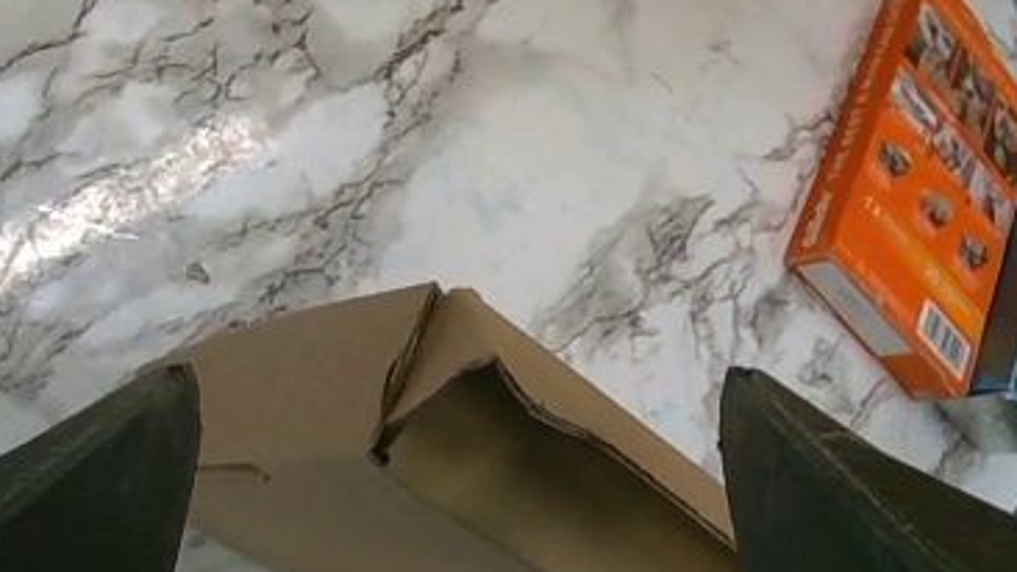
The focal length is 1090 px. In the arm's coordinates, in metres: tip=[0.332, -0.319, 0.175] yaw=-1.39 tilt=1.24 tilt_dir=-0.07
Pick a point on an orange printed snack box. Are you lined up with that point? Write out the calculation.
Orange printed snack box: at (898, 242)
Where the gripper would land, going straight down: (333, 424)
Gap right in the image ≈ 0.299 m
Gap up in the image ≈ 0.107 m
Image right, in the arm's axes = (cos(yaw), sin(yaw)) = (cos(-1.39), sin(-1.39)) = (0.180, -0.984)
Image up, in the arm's axes = (-sin(yaw), cos(yaw)) = (0.984, 0.180)
Move = gap right × image right + gap up × image up = 0.299 × (0.180, -0.984) + 0.107 × (0.984, 0.180) = (0.159, -0.275) m
Goal = tip + move = (0.332, -0.319) + (0.159, -0.275) = (0.491, -0.594) m
Distance to move = √(0.159² + (-0.275)²) = 0.318 m
Lined up (within 0.02 m)? 0.318 ≥ 0.02, so no
